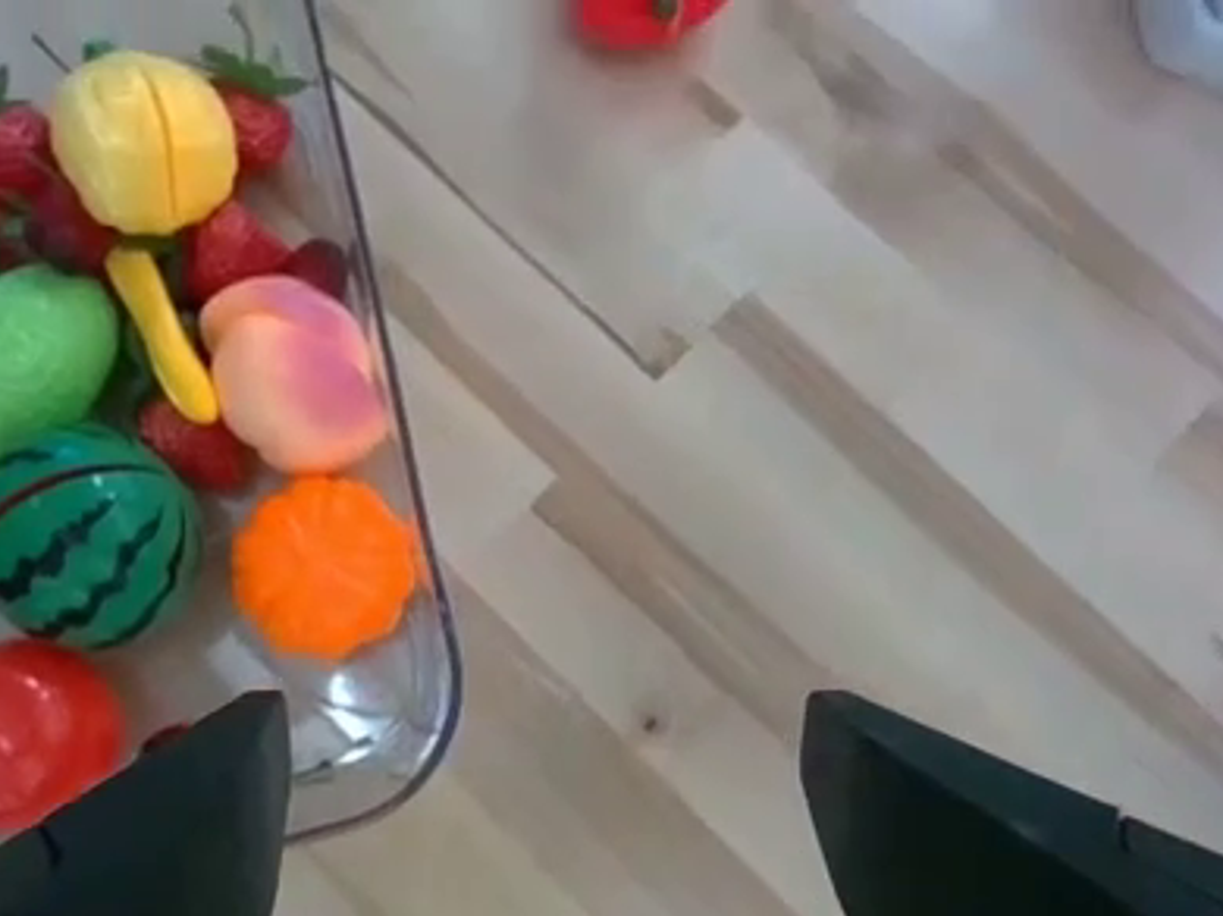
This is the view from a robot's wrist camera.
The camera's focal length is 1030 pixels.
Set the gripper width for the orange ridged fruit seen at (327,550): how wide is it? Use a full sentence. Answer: To fit around the orange ridged fruit seen at (327,550), the fingers should spread 5.0 centimeters.
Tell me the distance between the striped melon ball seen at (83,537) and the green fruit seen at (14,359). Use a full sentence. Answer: The distance of the striped melon ball seen at (83,537) from the green fruit seen at (14,359) is about 6.3 centimeters.
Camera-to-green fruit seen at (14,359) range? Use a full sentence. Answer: From where the picture was taken, the green fruit seen at (14,359) is about 28.2 centimeters away.
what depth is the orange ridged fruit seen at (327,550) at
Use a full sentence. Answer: Relative to the camera, the orange ridged fruit seen at (327,550) sits at a depth of 28.0 centimeters.
